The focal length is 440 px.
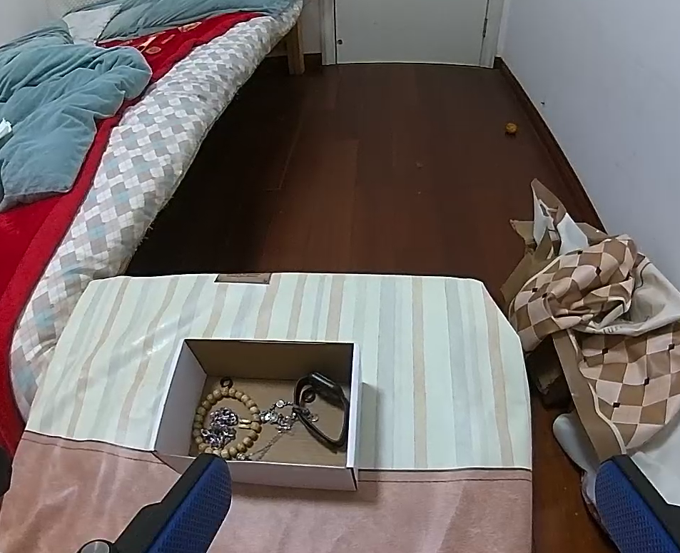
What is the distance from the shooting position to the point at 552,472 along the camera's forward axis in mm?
732

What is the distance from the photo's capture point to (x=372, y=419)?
41.0 cm

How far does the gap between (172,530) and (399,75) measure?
2.29m

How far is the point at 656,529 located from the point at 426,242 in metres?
1.18

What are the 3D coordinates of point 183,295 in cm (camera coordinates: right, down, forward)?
(-20.2, 1.9, 54.2)

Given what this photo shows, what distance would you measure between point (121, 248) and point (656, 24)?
3.954ft

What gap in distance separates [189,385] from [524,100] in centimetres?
186.1

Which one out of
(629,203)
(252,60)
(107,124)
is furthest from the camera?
(252,60)

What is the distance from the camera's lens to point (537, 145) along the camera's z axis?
5.130 feet

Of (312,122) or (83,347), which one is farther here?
(312,122)

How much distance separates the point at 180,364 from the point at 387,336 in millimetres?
221

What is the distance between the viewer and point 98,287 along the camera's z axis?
573mm

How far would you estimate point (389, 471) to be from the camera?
1.219 feet

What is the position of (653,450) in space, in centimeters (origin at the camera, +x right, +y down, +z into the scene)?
(54.0, 29.4, 57.7)

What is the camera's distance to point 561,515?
2.196 ft

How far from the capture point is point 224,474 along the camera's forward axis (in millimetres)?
105

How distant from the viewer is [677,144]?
715 millimetres

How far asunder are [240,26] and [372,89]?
779mm

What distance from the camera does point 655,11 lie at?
70.1 centimetres

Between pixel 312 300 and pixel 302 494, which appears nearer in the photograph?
pixel 302 494

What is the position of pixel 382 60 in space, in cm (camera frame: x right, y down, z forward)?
(18.5, -118.6, 219.4)

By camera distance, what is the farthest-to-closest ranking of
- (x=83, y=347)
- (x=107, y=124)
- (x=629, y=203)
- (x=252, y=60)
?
(x=252, y=60) > (x=629, y=203) > (x=107, y=124) > (x=83, y=347)
